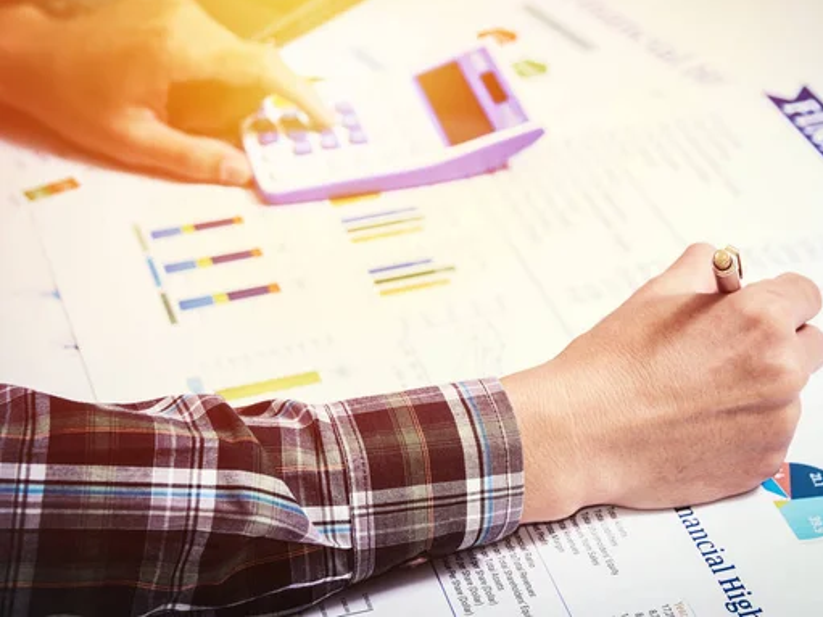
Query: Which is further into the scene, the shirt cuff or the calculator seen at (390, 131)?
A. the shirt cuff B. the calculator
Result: B
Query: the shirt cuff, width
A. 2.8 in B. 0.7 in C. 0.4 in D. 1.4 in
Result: A
